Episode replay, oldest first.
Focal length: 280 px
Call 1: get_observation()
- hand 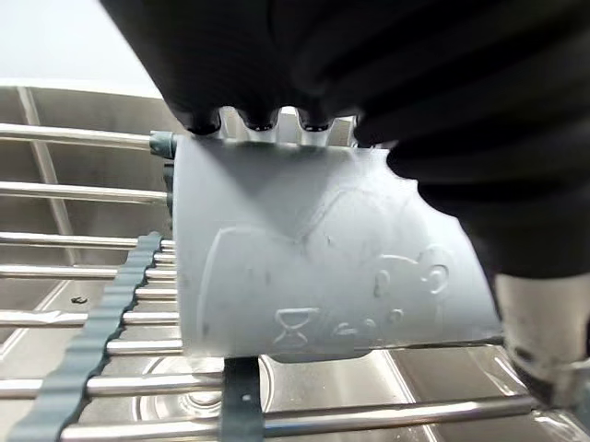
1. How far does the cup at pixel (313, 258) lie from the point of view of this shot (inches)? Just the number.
3.3
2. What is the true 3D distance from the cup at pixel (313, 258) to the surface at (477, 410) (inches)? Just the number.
3.4
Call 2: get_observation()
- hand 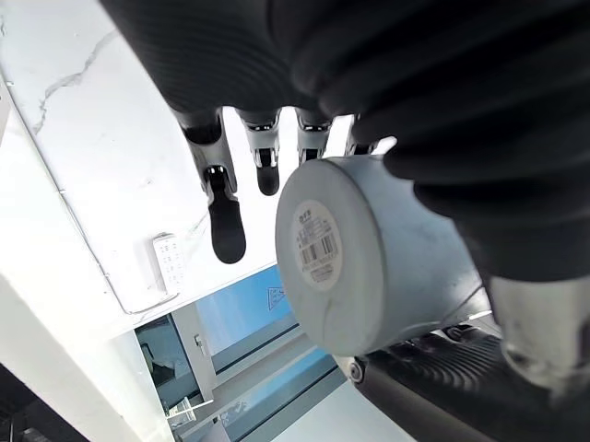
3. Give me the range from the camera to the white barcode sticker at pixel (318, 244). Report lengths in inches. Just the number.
4.5
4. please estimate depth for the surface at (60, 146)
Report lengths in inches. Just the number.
22.9
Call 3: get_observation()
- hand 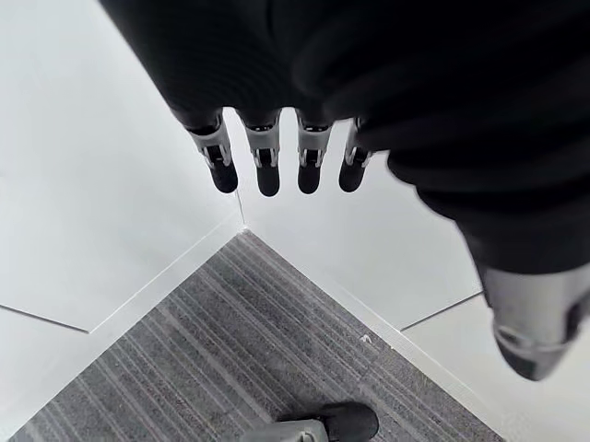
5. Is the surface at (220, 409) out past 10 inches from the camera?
yes
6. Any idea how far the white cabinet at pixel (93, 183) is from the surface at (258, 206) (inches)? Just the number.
11.3
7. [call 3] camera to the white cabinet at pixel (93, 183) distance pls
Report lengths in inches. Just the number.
12.4
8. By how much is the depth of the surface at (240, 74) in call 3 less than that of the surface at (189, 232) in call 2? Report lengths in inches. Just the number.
31.4
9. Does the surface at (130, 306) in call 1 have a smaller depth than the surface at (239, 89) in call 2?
no
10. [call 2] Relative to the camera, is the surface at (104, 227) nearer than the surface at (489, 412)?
no
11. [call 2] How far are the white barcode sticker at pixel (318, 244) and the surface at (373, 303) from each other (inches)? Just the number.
1.3
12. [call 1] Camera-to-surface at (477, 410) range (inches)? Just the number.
4.0
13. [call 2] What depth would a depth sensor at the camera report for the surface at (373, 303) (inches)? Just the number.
3.7
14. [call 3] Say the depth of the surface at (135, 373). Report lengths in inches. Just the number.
23.4
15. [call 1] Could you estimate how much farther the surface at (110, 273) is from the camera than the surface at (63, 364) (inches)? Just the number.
2.5
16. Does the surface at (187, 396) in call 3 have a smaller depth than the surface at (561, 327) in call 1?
no
